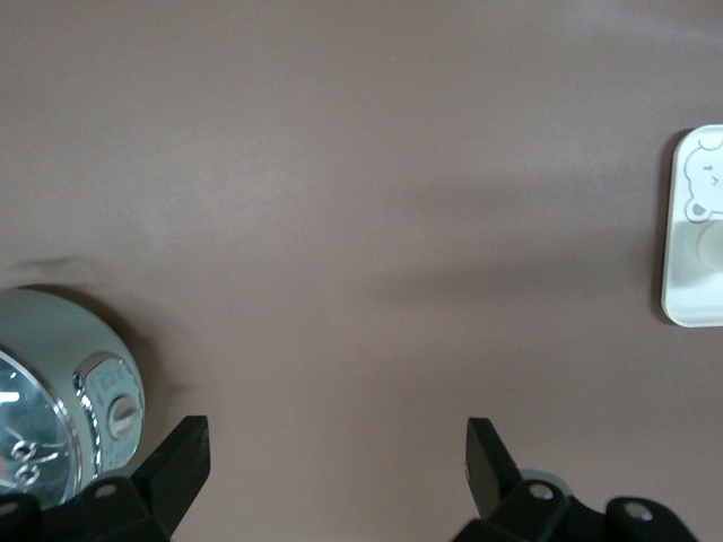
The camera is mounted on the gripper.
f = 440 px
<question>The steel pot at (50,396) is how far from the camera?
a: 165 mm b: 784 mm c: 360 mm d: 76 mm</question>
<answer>c</answer>
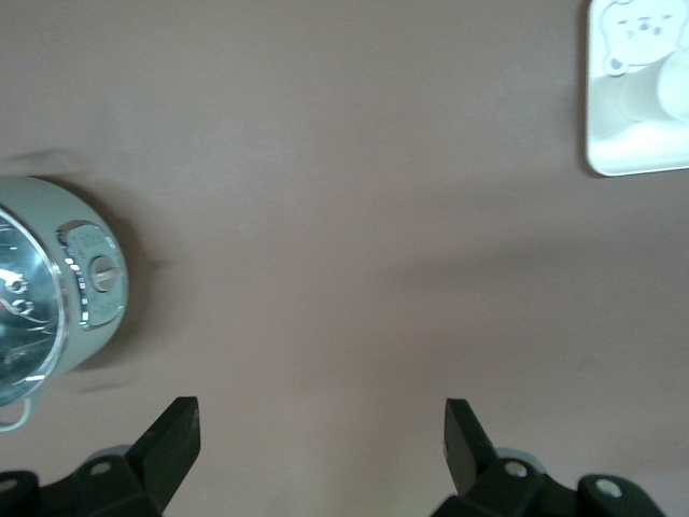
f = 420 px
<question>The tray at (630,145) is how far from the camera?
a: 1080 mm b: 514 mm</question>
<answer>b</answer>
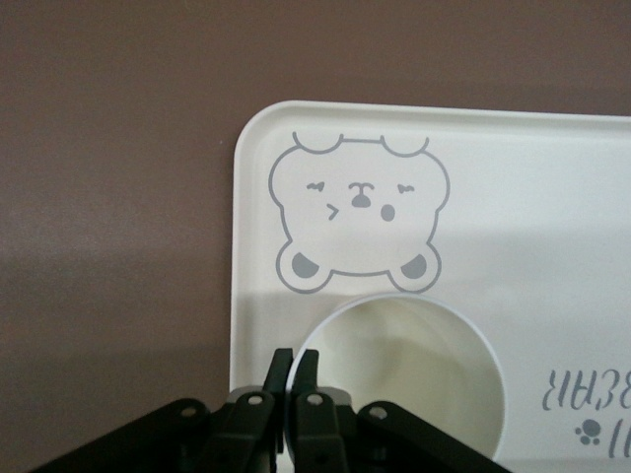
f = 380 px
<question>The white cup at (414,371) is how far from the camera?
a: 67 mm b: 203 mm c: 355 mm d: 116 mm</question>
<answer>b</answer>
